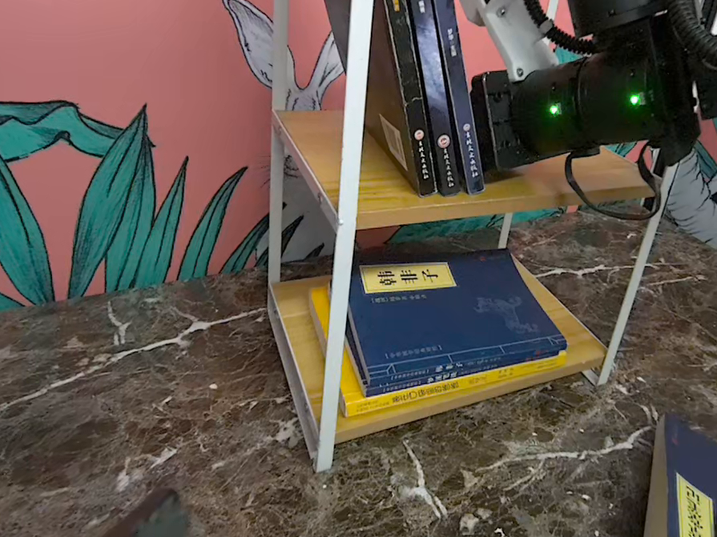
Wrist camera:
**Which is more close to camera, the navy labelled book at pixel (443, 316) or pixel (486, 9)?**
Pixel (486, 9).

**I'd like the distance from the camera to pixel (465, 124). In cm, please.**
Approx. 34.4 centimeters.

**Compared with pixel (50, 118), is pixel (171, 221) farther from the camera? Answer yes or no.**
Yes.

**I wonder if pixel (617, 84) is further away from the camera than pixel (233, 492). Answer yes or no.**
No.

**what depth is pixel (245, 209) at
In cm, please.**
Approx. 65.2 centimeters.

